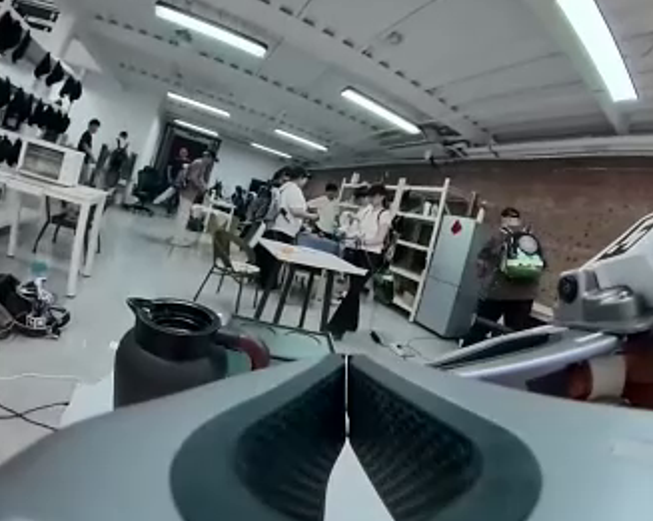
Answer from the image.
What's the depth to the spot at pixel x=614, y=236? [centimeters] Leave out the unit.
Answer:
232.8
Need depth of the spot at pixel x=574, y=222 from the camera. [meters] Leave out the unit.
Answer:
2.726
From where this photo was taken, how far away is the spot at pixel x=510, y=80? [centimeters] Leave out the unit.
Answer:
235.4
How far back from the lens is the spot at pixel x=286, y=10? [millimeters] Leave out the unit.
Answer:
2258
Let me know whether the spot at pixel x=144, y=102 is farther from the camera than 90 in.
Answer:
Yes.
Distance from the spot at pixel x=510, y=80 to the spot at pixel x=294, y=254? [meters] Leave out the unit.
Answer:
2.699
